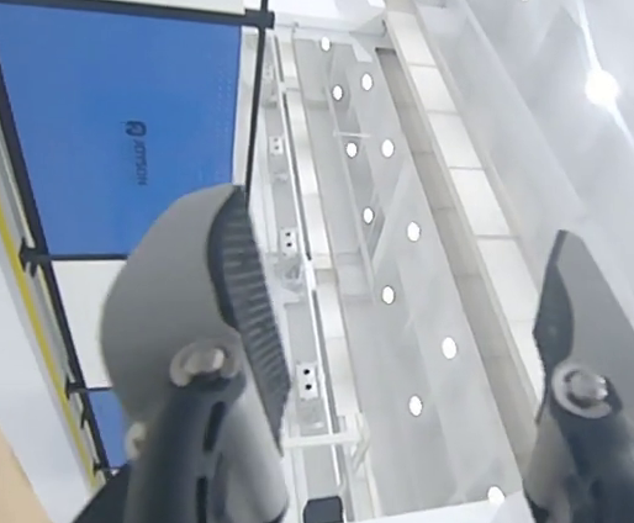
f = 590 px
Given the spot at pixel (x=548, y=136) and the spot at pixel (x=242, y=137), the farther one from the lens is the spot at pixel (x=548, y=136).
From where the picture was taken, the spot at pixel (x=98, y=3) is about 2.33 metres away.
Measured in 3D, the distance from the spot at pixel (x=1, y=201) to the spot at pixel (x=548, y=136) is 5.09 metres.
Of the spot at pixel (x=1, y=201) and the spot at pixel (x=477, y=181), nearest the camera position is the spot at pixel (x=1, y=201).
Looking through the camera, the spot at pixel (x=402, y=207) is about 7.63 metres away.
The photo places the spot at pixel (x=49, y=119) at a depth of 2.70 metres.
